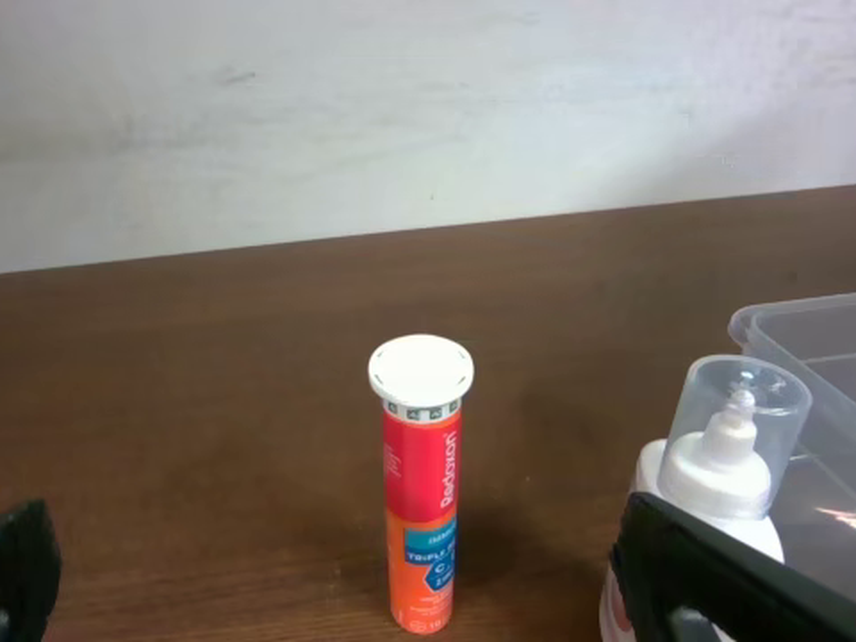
Would the white bottle at (710, 469) get closer to the centre if the camera's view shifted right? Yes
Would taping a card over the left half of the image leave the white bottle at (710, 469) mostly uncovered? Yes
If the container at (833, 337) were pushed to the right in the image, would it end up nearer the photo's centre? No
Pushed sideways the long way to the frame's border, which border does the container at (833, 337) hit, left or right? Left
